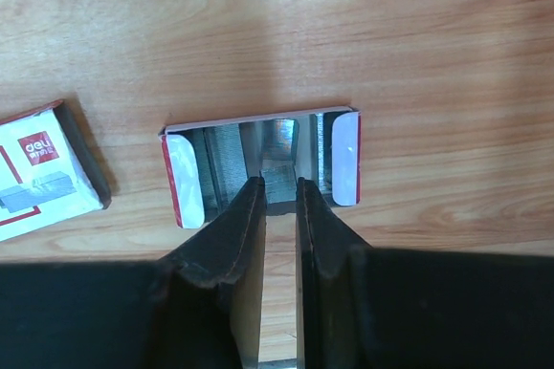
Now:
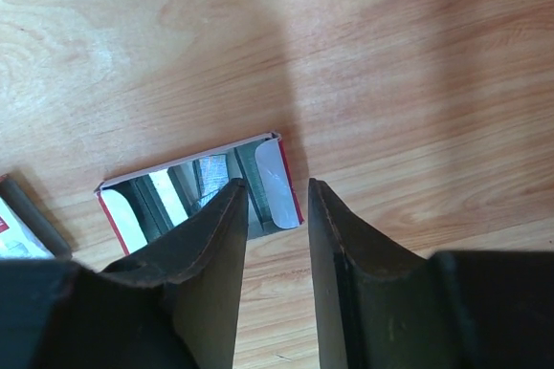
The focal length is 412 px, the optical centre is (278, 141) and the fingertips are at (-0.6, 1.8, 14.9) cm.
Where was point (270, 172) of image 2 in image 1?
[342, 146]
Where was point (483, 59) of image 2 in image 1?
out of view
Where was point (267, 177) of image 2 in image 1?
[338, 151]
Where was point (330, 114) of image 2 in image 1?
[406, 99]
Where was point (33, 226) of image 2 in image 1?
[81, 160]
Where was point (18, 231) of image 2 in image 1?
[67, 163]
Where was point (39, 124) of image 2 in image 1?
[112, 52]
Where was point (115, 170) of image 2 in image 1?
[179, 117]
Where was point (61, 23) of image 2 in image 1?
out of view
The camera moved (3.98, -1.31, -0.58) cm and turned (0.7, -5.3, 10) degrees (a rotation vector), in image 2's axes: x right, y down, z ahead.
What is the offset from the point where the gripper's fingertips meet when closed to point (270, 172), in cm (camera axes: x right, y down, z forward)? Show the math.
Same point in image 1: (342, 146)
Lens distortion: small
With the camera's turn undone = (342, 146) rotated by (-0.7, 5.3, -10) degrees = (382, 136)
Shift in x = 382 - 270 = 112 px
Pixels from centre = 382 - 278 = 104 px
Depth = (focal length × move right - pixels from centre × move ahead) / shift = (412 × 3.98 - 104 × (-0.58)) / 112 = (1639.76 - (-60.32)) / 112 = 1700.08 / 112 = 15.2 cm
Right of the camera = (x - centre x) × depth / focal length = (270 - 278) × 15.2 / 412 = -0.3 cm
Down from the camera = (y - centre y) × depth / focal length = (172 - 141) × 15.2 / 412 = 1.1 cm
Offset = (right, down, depth) - fingertips = (-0.3, 1.1, 15.2) - (-0.6, 1.8, 14.9) = (0.3, -0.7, 0.3) cm
Is that point where the fingertips would close? maybe
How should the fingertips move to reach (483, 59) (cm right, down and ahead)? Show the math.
Same point in image 1: out of view, so can't triangulate
Depth ≈ 15.7 cm
Right of the camera = (x - centre x) × depth / focal length = (483 - 278) × 15.7 / 412 = 7.8 cm
Down from the camera = (y - centre y) × depth / focal length = (59 - 141) × 15.7 / 412 = -3.1 cm
Offset = (right, down, depth) - fingertips = (7.8, -3.1, 15.7) - (-0.6, 1.8, 14.9) = (8.4, -4.9, 0.8) cm
Is that point where the fingertips would close? no
